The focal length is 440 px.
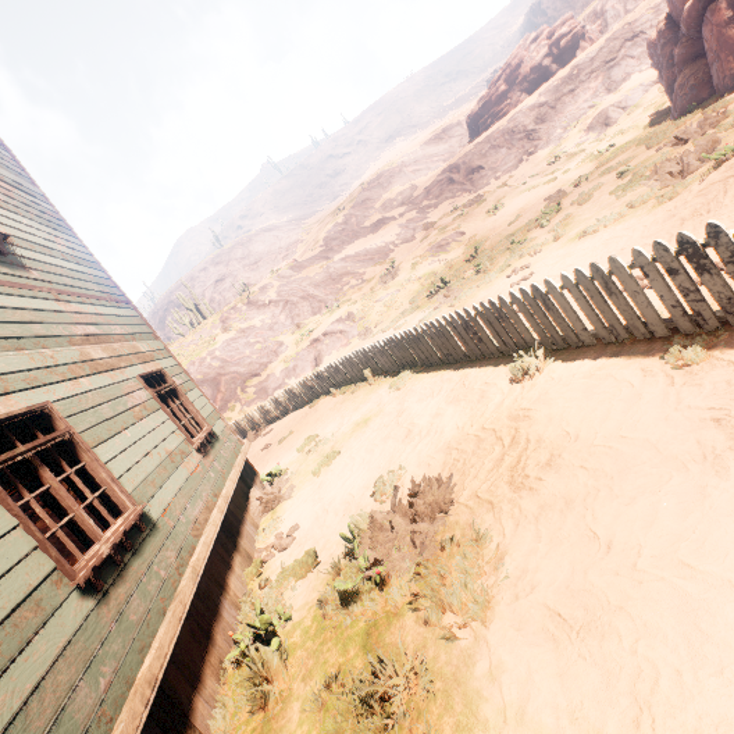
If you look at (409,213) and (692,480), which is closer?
(692,480)

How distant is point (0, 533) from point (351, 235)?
4438 cm

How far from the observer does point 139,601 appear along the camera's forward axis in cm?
398

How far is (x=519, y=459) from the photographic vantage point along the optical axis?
4.59 metres

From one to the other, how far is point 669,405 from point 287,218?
246ft

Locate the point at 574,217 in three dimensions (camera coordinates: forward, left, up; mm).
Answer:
(13899, -6473, 4710)

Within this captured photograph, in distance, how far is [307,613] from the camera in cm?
463

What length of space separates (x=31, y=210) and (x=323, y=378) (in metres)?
9.09

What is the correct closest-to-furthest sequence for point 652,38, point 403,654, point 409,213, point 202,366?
point 403,654, point 652,38, point 202,366, point 409,213

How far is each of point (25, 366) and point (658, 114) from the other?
27925 millimetres

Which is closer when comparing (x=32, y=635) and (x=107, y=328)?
(x=32, y=635)

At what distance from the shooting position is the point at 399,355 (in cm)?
1082

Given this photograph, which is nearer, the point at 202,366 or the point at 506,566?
the point at 506,566

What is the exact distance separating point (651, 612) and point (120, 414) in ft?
19.3

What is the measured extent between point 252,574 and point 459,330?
16.9 ft

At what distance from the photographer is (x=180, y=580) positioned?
15.4 ft

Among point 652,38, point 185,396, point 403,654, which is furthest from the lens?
point 652,38

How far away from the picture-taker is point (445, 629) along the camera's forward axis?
10.6ft

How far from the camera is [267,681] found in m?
3.88

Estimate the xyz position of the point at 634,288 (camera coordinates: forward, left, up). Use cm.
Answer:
(466, -276, 83)

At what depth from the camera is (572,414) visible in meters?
4.63

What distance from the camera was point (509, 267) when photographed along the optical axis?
45.1 ft

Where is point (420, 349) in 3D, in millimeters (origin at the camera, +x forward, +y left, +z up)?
(9868, -1170, 416)
